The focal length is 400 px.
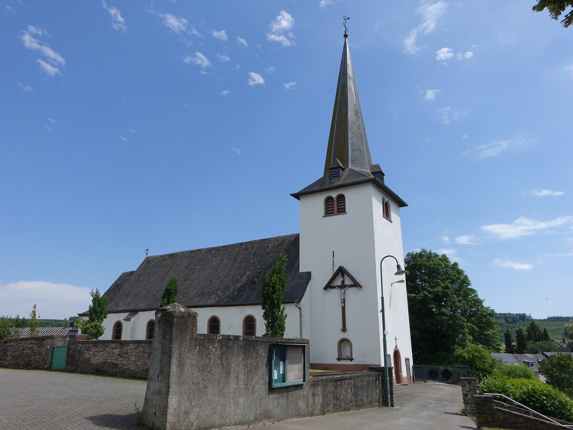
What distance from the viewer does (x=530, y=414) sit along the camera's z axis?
43.7ft

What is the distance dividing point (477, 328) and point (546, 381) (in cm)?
1369

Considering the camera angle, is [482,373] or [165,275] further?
[165,275]

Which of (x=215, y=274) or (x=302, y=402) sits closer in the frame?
(x=302, y=402)

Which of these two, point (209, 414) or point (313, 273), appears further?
point (313, 273)

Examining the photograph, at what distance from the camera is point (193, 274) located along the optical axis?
32.1 meters

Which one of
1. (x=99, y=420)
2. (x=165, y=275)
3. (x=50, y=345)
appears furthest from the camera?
(x=165, y=275)

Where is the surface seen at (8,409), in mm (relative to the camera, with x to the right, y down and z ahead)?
(-5868, 4102, 8539)

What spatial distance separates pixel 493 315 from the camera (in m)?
35.8

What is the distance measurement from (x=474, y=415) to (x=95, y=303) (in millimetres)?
24236

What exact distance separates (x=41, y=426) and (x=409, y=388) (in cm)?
1956

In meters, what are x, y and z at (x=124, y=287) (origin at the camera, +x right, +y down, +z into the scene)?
(-14.06, 6.34, 35.16)

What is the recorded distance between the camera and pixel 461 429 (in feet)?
39.2

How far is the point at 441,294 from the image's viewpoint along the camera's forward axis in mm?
34188

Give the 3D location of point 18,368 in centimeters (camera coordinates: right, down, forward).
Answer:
(-1361, 781, 2055)

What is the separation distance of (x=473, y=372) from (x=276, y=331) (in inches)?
546

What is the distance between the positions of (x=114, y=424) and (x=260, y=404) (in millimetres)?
3257

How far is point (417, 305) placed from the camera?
34.9 meters

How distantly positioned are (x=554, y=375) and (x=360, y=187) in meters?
13.8

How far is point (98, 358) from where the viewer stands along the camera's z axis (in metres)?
18.0

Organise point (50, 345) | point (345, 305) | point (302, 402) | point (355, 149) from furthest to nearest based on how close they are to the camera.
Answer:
point (355, 149) > point (345, 305) > point (50, 345) > point (302, 402)

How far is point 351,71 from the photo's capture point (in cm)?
3212

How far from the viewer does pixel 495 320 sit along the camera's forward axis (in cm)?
3569
